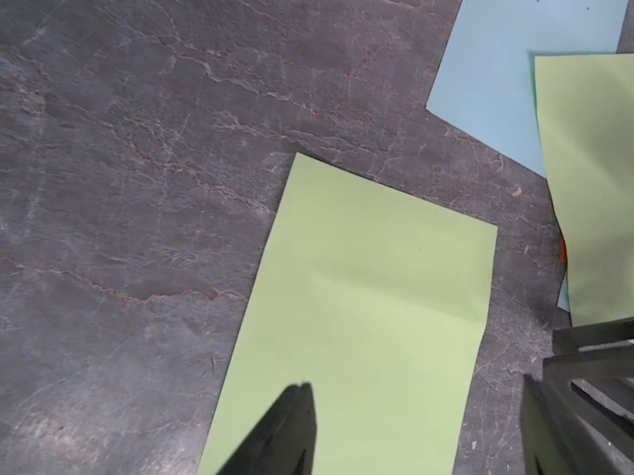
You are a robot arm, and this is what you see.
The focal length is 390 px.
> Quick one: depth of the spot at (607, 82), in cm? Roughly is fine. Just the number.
27
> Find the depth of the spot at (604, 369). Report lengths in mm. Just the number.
184
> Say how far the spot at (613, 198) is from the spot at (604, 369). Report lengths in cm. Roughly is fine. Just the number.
16
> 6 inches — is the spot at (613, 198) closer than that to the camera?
no
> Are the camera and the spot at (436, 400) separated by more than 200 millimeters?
yes
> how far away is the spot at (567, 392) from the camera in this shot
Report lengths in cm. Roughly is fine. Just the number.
20
